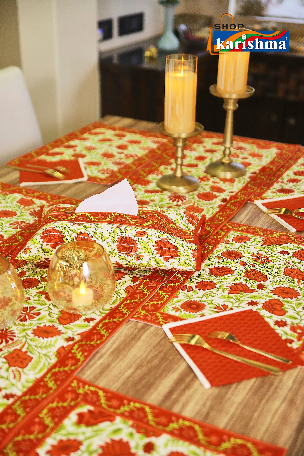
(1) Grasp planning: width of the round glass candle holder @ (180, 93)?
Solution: Roughly 0.2 feet.
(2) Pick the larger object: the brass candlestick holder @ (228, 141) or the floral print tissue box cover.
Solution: The floral print tissue box cover.
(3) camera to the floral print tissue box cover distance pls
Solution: Roughly 3.5 feet.
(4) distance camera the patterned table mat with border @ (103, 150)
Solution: Roughly 5.1 feet.
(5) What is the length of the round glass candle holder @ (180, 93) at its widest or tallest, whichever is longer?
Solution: Roughly 0.5 feet.
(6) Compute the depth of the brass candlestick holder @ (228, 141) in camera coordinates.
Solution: Roughly 4.8 feet.
